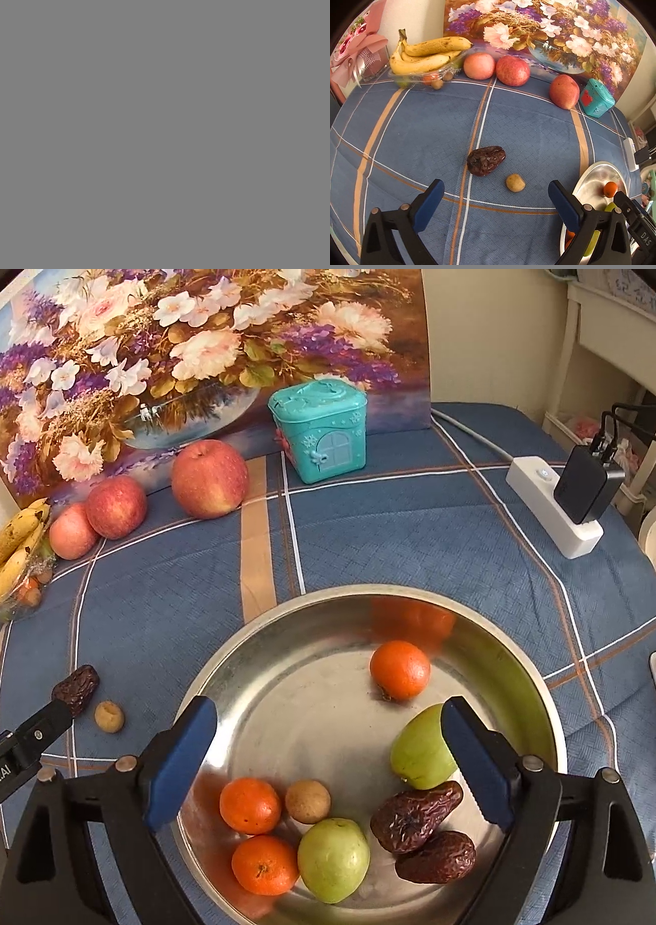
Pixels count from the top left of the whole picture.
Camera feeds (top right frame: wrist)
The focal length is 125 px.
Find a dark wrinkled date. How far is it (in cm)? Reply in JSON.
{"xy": [486, 160], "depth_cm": 15.5}
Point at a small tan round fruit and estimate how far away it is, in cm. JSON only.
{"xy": [515, 183], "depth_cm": 15.7}
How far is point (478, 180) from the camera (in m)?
0.172
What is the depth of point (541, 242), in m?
0.136
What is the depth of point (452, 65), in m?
0.206
